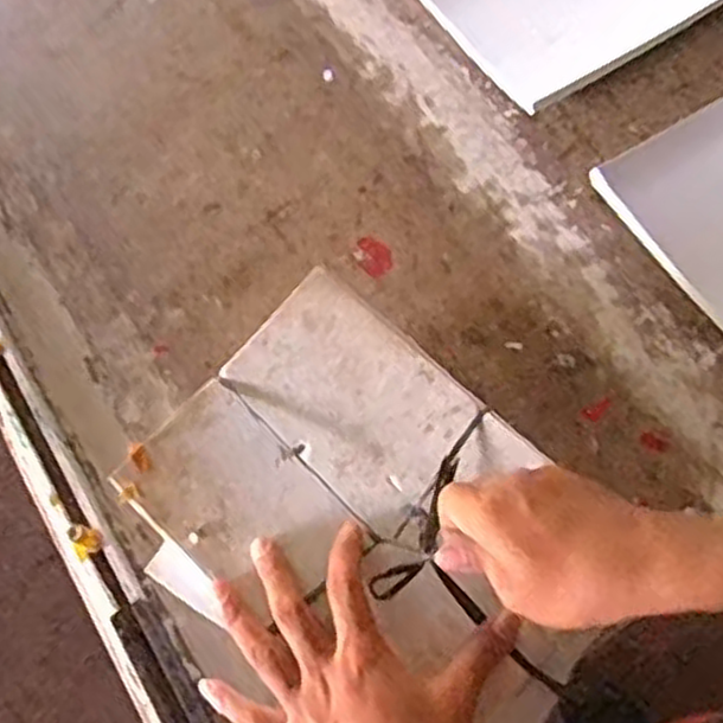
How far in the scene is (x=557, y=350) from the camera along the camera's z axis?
28.36 inches

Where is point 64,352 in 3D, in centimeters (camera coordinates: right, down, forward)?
(-25.4, -0.8, 74.6)

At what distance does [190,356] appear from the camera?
0.75 metres

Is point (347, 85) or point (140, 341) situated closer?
point (140, 341)

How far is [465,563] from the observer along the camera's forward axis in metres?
0.50

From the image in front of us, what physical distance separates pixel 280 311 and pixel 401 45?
1.248 ft

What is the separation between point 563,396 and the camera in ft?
2.30

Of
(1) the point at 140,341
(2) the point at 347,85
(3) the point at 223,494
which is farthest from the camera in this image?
(2) the point at 347,85

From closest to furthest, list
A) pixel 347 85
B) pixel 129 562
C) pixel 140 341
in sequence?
pixel 129 562 → pixel 140 341 → pixel 347 85

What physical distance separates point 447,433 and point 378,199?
11.38 inches

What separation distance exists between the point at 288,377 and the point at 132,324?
0.23 metres

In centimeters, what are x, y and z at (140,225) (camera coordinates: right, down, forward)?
(-20.0, -12.3, 78.9)

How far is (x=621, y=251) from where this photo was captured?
75.2 centimetres

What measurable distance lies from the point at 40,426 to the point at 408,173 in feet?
1.26

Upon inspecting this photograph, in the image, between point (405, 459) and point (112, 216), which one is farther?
point (112, 216)

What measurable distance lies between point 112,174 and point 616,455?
0.51 meters

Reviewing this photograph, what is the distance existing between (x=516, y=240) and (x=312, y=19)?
1.030 ft

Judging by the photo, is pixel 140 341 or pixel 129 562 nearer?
pixel 129 562

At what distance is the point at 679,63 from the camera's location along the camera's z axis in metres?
0.81

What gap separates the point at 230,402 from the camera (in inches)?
23.04

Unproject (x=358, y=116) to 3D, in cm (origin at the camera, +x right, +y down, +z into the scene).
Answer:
(-0.3, -23.2, 82.3)

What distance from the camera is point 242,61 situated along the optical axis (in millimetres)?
849

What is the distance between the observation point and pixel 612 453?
680 mm
